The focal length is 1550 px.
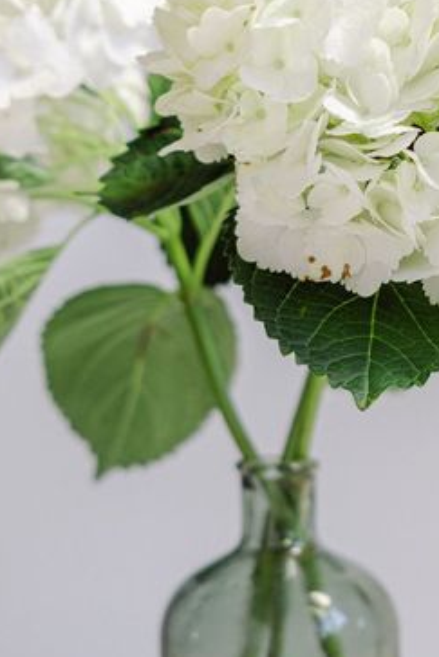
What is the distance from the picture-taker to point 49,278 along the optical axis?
1220 mm

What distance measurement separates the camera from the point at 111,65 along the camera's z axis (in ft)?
2.70

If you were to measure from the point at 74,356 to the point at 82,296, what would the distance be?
0.03m

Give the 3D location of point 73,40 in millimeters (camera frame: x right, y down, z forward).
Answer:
(-75, -148, 810)

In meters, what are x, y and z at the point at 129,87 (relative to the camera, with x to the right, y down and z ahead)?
(-0.05, -0.13, 0.87)

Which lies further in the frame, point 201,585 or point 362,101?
point 201,585

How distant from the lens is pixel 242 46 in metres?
0.63

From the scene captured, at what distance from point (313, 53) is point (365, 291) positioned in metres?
0.10

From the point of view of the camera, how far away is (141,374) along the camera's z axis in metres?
0.91

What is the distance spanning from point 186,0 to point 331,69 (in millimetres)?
79

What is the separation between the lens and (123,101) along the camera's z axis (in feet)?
2.83

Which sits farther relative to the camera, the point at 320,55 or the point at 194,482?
the point at 194,482

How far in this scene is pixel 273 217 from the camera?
0.63 metres

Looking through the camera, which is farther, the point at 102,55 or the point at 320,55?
the point at 102,55

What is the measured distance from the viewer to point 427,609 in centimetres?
124

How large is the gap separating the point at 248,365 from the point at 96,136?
416 millimetres

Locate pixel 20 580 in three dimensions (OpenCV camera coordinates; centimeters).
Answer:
(-16, 20, 122)

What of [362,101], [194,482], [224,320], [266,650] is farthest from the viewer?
[194,482]

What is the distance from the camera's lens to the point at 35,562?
1216 mm

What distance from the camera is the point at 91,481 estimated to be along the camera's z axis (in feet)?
3.98

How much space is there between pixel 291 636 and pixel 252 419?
447 mm

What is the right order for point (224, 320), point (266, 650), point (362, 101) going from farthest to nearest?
1. point (224, 320)
2. point (266, 650)
3. point (362, 101)

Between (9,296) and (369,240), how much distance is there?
265mm
